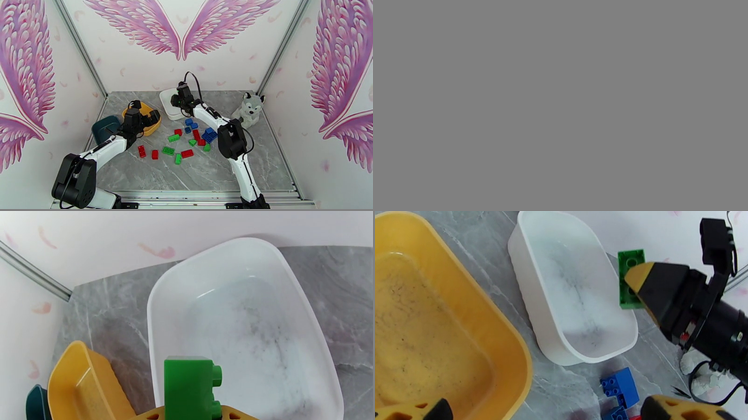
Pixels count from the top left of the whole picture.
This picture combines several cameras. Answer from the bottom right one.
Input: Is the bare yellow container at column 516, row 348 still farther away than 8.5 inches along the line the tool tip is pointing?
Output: No.
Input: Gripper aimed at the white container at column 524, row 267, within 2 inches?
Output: Yes.
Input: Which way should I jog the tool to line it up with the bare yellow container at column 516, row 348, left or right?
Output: Left.
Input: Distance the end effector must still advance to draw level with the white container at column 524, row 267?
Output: About 8.7 inches.
